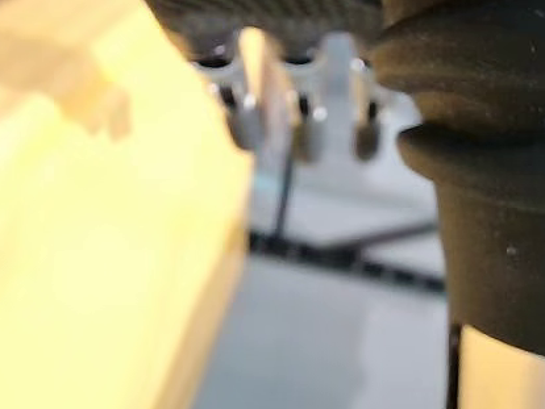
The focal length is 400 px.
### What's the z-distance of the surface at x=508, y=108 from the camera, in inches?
2

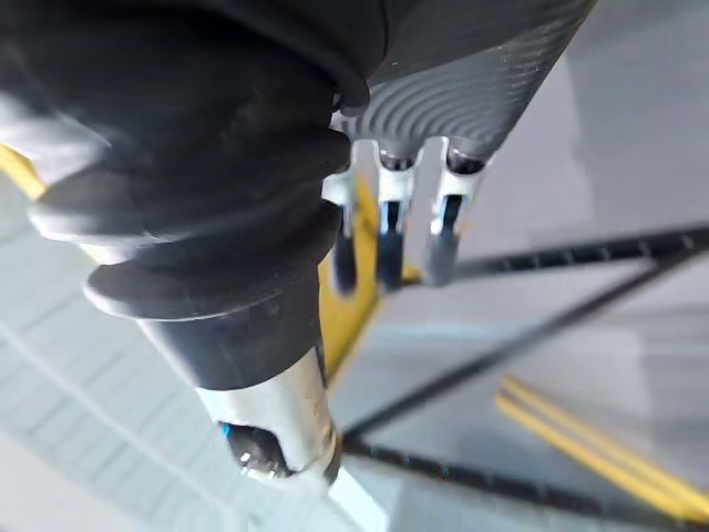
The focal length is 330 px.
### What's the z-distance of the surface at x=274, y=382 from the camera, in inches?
7

